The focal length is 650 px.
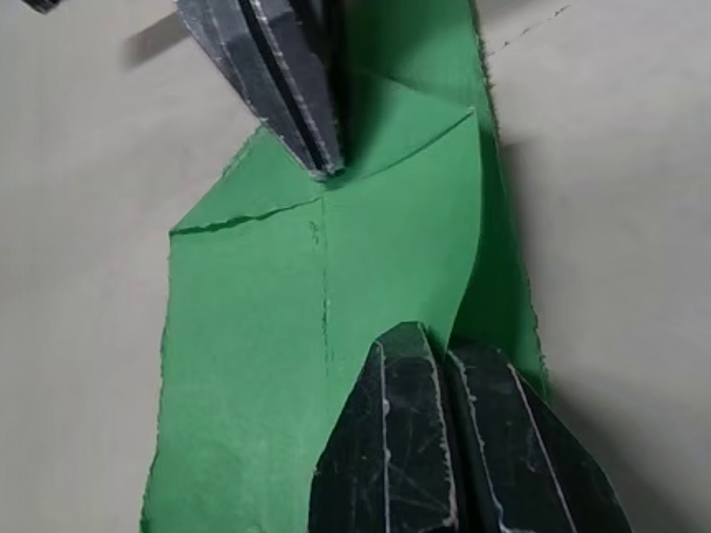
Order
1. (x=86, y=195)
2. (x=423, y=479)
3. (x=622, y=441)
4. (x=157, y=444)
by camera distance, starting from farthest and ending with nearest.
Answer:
(x=86, y=195) > (x=157, y=444) > (x=622, y=441) > (x=423, y=479)

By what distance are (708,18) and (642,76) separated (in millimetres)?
15

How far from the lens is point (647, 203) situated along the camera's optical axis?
9.9cm

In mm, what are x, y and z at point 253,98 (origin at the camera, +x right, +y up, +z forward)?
(-19, 32, 122)

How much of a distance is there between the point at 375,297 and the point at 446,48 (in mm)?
54

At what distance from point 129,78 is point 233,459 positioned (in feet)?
0.356

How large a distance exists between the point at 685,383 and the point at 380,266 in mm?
51

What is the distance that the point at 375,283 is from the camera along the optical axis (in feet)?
0.358

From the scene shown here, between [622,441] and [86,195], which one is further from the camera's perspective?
[86,195]

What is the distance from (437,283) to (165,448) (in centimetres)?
6.1

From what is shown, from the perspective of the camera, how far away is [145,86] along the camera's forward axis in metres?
0.168

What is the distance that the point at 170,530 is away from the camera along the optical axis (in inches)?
4.48

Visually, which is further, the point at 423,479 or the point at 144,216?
the point at 144,216

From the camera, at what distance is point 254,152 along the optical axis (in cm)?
14.2

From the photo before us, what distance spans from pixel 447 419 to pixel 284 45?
7.7 cm

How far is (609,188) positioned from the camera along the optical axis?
4.05 inches

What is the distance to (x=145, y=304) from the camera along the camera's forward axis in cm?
13.8

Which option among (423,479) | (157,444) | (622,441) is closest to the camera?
(423,479)

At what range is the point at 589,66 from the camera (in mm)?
112

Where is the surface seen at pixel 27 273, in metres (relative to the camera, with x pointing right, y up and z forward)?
(-0.079, -0.002, 0.159)

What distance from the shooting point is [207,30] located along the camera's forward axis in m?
0.121

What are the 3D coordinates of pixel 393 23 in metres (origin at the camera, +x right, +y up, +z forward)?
(0.008, 0.051, 0.136)

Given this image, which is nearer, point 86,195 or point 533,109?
point 533,109
